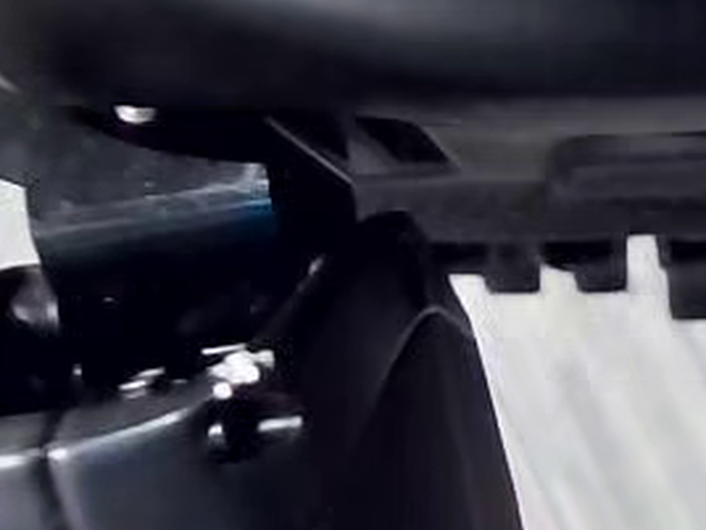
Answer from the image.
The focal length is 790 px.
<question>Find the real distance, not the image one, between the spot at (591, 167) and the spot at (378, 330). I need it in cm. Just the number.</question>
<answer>2.3</answer>
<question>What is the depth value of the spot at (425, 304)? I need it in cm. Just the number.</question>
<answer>7.0</answer>
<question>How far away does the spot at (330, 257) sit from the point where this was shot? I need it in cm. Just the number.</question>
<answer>6.6</answer>
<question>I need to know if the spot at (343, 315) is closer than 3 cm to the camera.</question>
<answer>No.</answer>
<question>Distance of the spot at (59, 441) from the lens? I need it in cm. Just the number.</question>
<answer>5.4</answer>
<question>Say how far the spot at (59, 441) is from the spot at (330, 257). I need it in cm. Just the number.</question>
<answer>2.3</answer>
